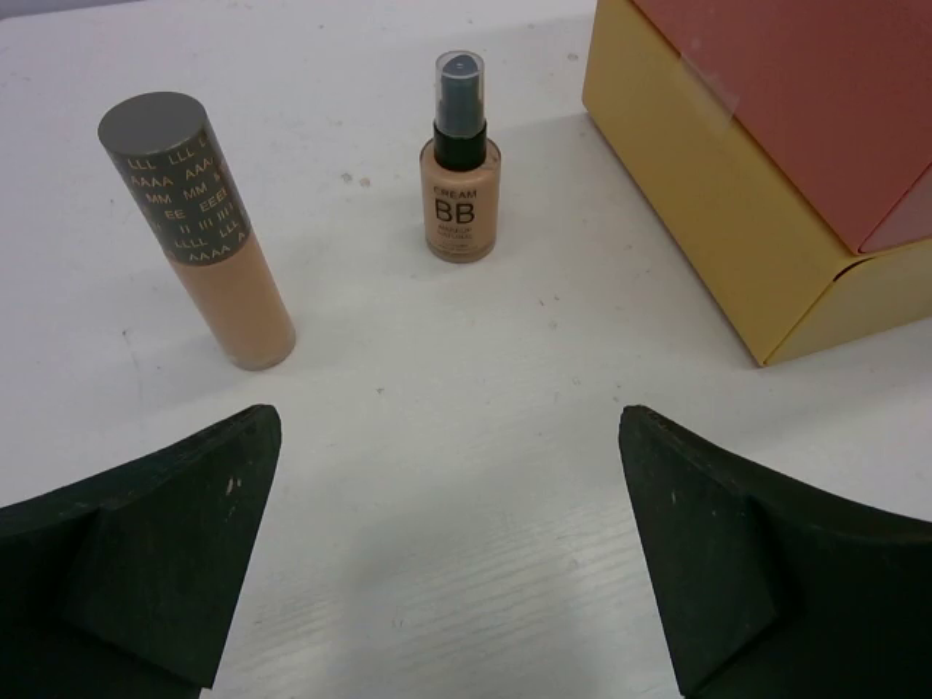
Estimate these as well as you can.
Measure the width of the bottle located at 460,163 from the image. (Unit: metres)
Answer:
Around 0.035 m.
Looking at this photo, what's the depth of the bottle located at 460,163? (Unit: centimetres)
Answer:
Around 23.7 cm.
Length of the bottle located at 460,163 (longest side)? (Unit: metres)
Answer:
Around 0.094 m.
